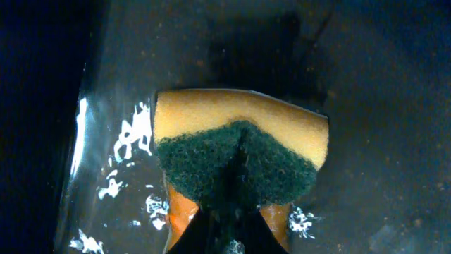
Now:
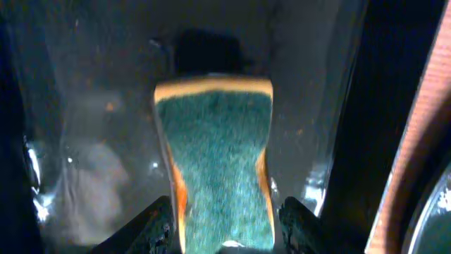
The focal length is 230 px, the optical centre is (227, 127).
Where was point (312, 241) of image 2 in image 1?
on the gripper
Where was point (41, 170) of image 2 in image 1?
[81, 174]
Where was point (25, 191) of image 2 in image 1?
[56, 196]
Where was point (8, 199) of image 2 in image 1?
[35, 207]
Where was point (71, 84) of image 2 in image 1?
[155, 87]
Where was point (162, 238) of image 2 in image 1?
on the gripper
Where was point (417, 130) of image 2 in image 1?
out of view
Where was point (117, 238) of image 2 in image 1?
on the gripper
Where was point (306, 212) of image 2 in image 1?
on the gripper
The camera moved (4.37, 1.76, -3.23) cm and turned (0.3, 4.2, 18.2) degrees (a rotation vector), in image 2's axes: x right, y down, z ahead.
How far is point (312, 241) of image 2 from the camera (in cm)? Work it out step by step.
Match in image 1: it moves with the camera, so can't triangulate
Depth ≈ 6.3 cm
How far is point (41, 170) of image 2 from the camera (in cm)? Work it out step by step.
Match in image 1: (81, 174)
Lens distortion: small
Corrected for the turn = (81, 174) rotated by (-0.3, -4.2, -18.2) degrees = (80, 226)
Disparity in y = 226 - 170 = 56 px
Pixels from centre = 226 - 127 = 99 px
Depth = (focal length × move down - pixels from centre × move ahead) / disparity = (230 × 1.76 - 99 × (-3.23)) / 56 = (404.8 - (-319.77)) / 56 = 724.57 / 56 = 12.9 cm
